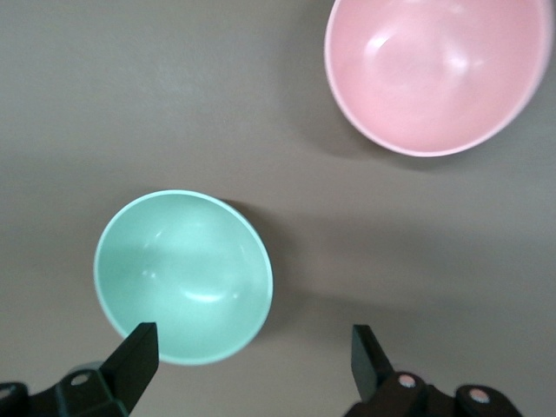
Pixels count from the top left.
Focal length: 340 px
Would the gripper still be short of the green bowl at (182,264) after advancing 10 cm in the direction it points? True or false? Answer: True.
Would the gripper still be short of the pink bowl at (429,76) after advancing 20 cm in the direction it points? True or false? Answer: False.
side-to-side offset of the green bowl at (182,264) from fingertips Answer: 7.4 cm to the left.
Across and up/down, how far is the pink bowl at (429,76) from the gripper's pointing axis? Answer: 12.5 cm to the right and 15.0 cm up.
